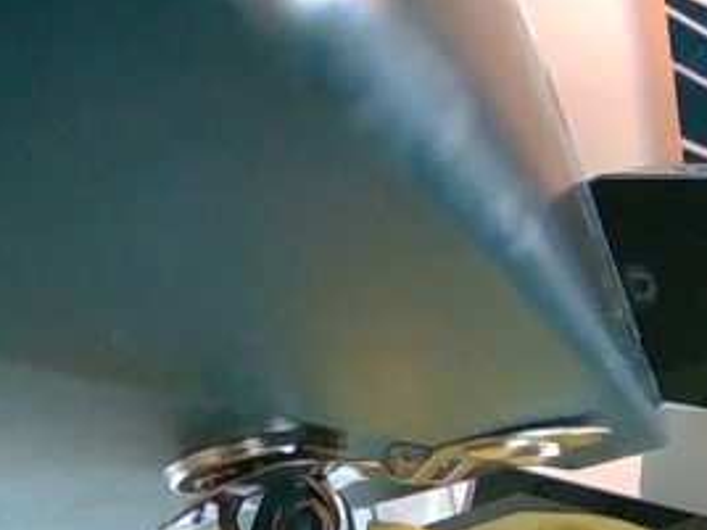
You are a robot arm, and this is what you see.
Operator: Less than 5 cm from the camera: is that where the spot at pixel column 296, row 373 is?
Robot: no
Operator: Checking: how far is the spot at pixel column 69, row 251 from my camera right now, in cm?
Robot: approx. 5.3 cm
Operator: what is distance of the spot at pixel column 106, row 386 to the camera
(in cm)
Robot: approx. 6.9 cm
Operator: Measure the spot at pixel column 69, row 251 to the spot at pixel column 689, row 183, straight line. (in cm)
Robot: approx. 15.2 cm
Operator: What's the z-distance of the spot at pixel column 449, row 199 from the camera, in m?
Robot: approx. 0.060 m
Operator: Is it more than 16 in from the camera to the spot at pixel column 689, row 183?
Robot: no
